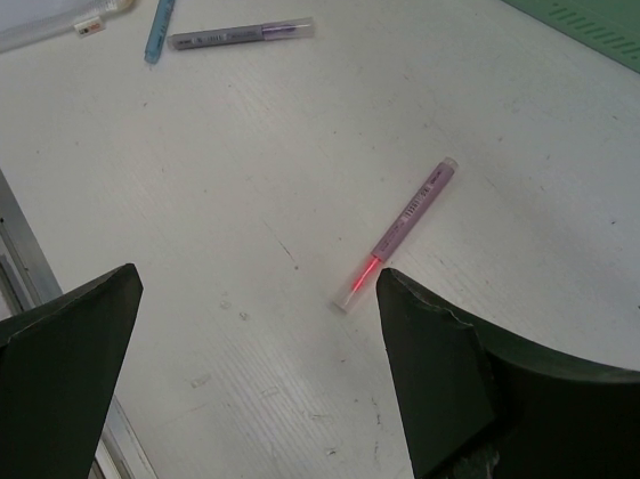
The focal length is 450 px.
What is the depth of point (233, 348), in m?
0.297
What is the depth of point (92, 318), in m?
0.114
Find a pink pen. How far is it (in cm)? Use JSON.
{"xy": [363, 278], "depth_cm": 28.3}
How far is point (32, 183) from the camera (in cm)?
36.8
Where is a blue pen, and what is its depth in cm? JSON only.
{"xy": [158, 33], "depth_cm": 36.6}
